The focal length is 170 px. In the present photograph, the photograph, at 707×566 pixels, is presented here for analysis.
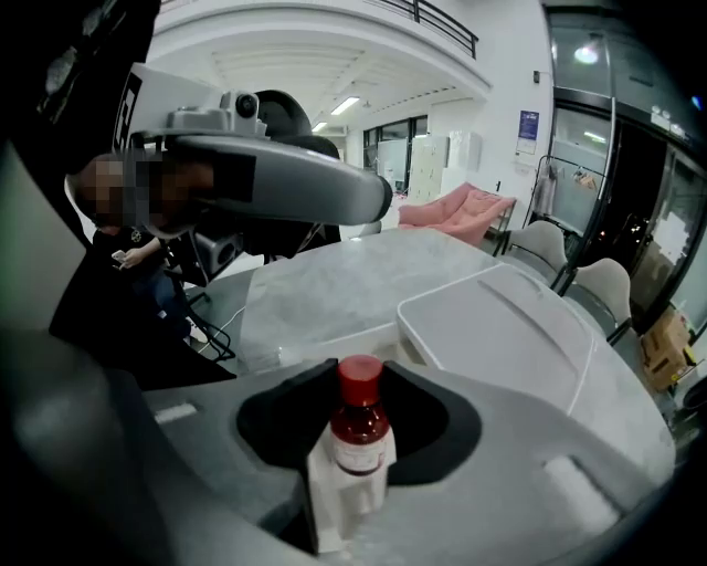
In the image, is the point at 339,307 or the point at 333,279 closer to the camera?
the point at 339,307

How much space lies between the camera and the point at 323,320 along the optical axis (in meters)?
0.276

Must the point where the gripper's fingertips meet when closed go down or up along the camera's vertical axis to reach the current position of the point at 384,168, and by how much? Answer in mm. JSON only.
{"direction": "up", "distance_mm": 3314}

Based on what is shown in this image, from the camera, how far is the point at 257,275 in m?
0.368

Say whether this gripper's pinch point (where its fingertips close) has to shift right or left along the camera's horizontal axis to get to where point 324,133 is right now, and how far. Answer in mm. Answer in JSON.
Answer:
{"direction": "left", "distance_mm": 1262}

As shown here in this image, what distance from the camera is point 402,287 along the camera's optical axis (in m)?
0.335

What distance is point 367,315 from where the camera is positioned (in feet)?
0.926

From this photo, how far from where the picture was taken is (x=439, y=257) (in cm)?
42.8

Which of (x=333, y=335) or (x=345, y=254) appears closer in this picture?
(x=333, y=335)

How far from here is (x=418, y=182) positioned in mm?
3208

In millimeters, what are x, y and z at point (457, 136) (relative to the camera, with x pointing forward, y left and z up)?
(2078, -1684, 2413)

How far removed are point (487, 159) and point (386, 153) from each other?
3.291 meters

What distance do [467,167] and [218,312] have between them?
3933mm

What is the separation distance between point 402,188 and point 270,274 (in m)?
5.042

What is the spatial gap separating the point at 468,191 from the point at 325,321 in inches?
63.94

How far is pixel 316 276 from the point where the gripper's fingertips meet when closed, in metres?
0.282

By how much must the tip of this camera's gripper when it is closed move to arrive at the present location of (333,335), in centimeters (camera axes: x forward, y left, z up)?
(14.5, 3.4, -3.8)

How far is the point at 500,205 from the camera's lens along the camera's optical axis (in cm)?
85.6

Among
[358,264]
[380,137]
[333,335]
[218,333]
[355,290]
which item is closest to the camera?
[333,335]

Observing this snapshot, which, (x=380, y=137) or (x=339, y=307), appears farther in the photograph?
(x=380, y=137)

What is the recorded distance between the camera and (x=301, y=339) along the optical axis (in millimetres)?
244

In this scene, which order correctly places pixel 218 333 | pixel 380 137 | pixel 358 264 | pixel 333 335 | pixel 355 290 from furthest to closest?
pixel 380 137, pixel 218 333, pixel 358 264, pixel 355 290, pixel 333 335

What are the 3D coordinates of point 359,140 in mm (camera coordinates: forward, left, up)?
(5123, -8, 5047)

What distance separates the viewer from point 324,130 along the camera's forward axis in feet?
15.579

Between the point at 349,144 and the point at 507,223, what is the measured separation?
5.776m

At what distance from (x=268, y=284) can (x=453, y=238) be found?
0.580m

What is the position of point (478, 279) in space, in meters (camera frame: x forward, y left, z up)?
(0.222, -0.183, -0.002)
